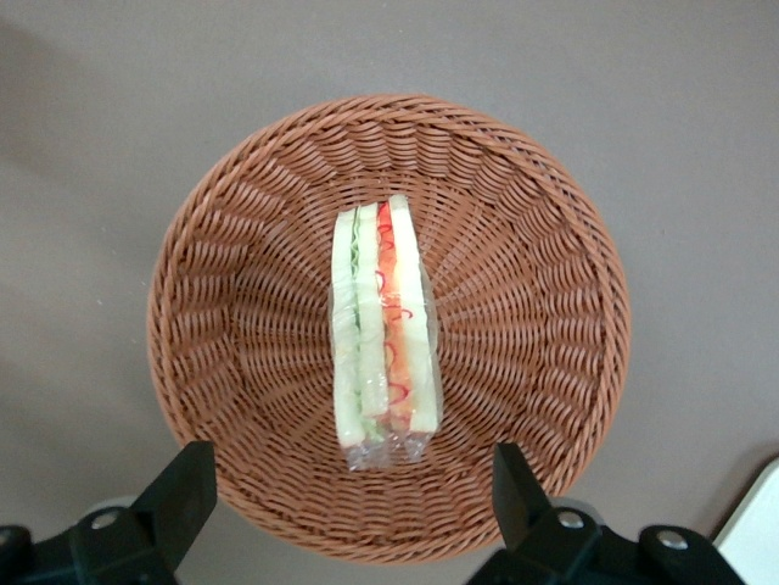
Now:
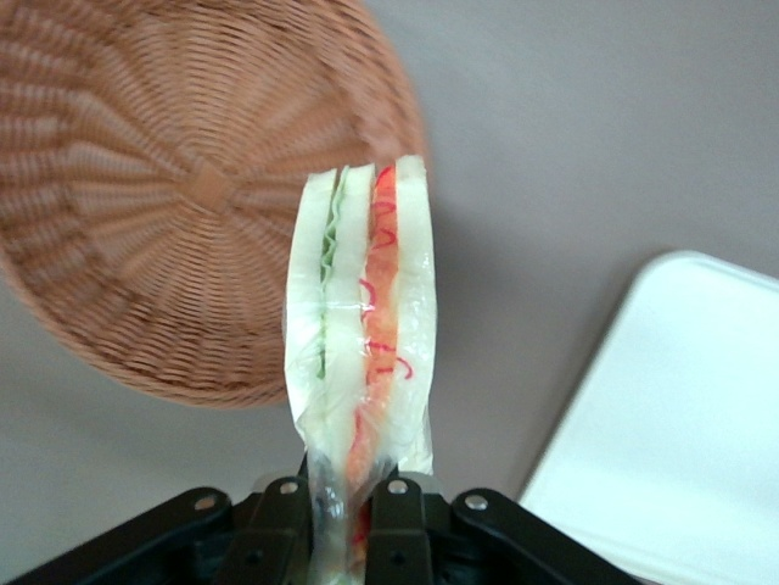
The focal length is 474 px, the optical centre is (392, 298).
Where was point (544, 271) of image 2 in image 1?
[677, 448]
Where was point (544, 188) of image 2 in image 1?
[689, 373]
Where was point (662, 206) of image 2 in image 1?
out of view
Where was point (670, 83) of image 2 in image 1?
out of view
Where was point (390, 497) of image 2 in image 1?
on the gripper
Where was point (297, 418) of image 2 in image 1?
moved
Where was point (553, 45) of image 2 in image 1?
[716, 255]
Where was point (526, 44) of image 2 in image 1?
[694, 250]
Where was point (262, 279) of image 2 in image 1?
hidden
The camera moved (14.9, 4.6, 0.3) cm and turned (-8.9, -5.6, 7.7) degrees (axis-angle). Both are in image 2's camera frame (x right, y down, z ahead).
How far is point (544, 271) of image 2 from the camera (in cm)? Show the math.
In image 1: (677, 448)
Lens distortion: small
Without the rotation = (677, 448) rotated by (8.9, 5.6, -7.7) degrees = (748, 334)
Disparity in x = 748 - 544 = 204 px
Pixels from centre = 748 - 392 = 356 px
Depth = (focal length × move right - pixels from centre × move ahead) / disparity = (474 × 14.9 - 356 × 0.3) / 204 = (7062.6 - 106.8) / 204 = 6955.8 / 204 = 34.1 cm
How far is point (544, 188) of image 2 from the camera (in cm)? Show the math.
In image 1: (689, 373)
Lens distortion: small
Without the rotation = (689, 373) rotated by (8.9, 5.6, -7.7) degrees = (759, 255)
Disparity in x = 759 - 544 = 215 px
Pixels from centre = 759 - 392 = 367 px
Depth = (focal length × move right - pixels from centre × move ahead) / disparity = (474 × 14.9 - 367 × 0.3) / 215 = (7062.6 - 110.1) / 215 = 6952.5 / 215 = 32.3 cm
